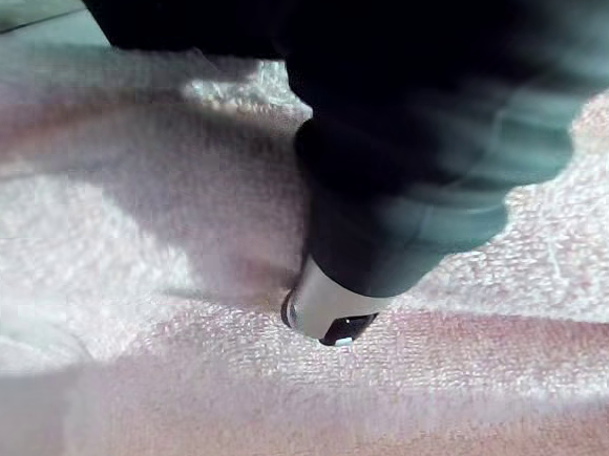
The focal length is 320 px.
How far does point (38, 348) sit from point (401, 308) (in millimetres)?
153

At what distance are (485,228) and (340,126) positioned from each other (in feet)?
0.13

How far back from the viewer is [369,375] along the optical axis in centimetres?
12.8

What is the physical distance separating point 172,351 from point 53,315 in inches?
2.08

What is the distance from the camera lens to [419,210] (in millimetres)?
74

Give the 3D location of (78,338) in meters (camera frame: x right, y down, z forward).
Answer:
(-0.096, 0.047, 0.139)

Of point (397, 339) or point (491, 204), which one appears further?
point (397, 339)

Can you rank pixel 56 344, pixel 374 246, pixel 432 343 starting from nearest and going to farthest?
pixel 374 246, pixel 432 343, pixel 56 344

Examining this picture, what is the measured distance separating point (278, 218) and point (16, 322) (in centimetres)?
12.2

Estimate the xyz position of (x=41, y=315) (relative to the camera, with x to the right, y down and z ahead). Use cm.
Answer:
(-11.1, 3.7, 13.7)

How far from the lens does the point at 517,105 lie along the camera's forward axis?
0.196 ft

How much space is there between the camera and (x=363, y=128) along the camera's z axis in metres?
0.07

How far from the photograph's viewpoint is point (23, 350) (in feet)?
0.45

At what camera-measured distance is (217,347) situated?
0.14 m

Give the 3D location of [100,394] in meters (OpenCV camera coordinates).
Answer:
(-0.087, 0.071, 0.138)

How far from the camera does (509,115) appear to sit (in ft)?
0.20

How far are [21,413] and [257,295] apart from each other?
0.363 feet

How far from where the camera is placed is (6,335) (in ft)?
0.45

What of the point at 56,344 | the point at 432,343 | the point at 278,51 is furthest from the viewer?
the point at 56,344

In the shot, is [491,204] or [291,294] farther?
[291,294]

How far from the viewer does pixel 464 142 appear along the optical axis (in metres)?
0.06

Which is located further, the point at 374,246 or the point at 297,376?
the point at 297,376
